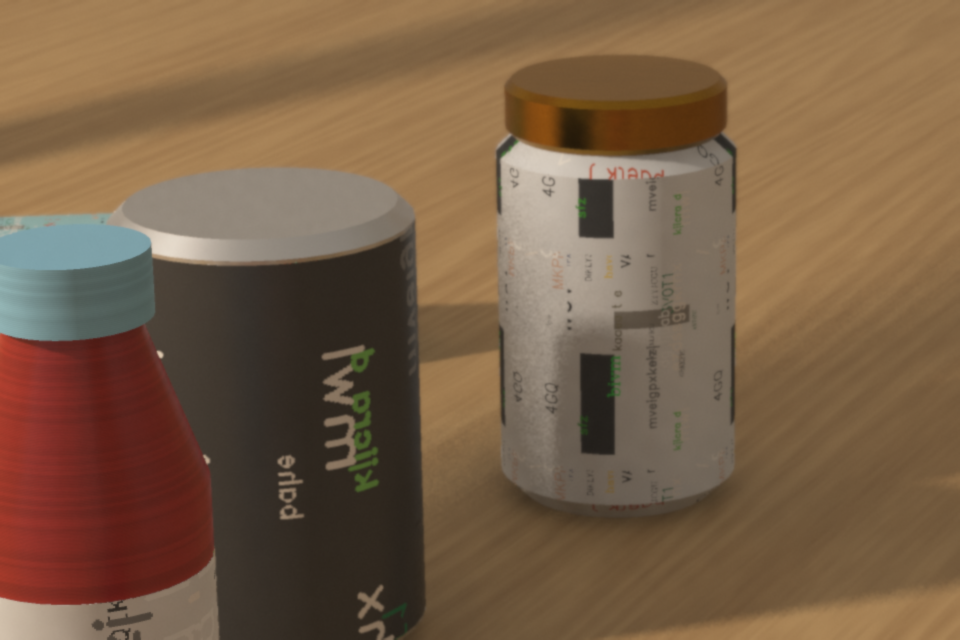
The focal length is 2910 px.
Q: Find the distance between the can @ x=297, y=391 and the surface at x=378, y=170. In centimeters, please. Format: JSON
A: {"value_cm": 49.4}
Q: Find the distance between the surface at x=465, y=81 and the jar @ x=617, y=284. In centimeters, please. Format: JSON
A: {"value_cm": 55.2}
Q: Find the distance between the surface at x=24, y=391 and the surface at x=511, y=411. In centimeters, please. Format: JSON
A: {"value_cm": 29.7}
